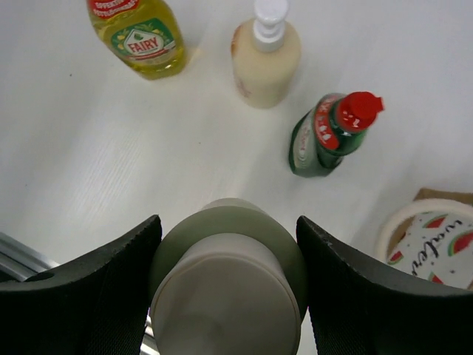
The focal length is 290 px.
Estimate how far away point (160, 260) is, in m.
0.121
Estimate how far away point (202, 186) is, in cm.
42.0
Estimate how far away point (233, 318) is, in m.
0.094
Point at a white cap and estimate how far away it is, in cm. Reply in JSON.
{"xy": [270, 11], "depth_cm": 23.5}
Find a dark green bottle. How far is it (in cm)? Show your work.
Position in the image: (330, 132)
Endpoints: (312, 110), (352, 151)
Span in pixels = √((352 − 312)² + (151 − 110)²) = 57 px
True span ≈ 5.3 cm
Distance from the camera = focal length × true span / span in pixels = 290 × 5.3 / 57 = 27.0 cm
